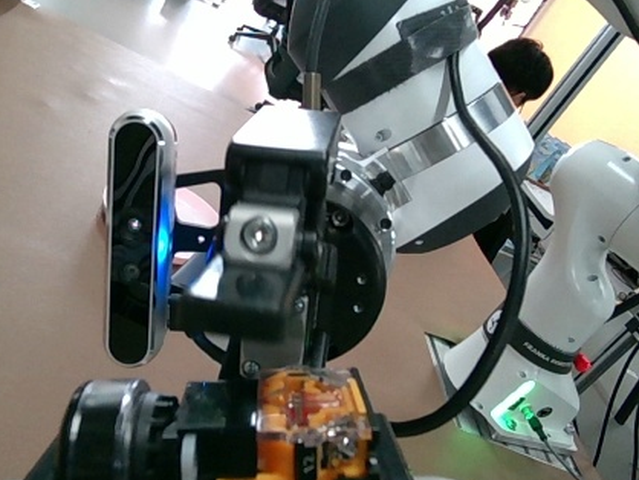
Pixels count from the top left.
How far back from the lens is the point at (269,245)?
0.140 meters
How far does the camera sit from the point at (285,436)?
0.121 meters
how far is the point at (245,277) from the point at (43,402) in real life
0.473 meters
The point at (245,277) nearer to the lens than the point at (332,66)?
yes
depth of the point at (112,170)
0.146 meters
Give the depth of the point at (43,402) relative to the camera.
0.525 meters
What distance separates the point at (375,436) from the camera?
0.144 meters
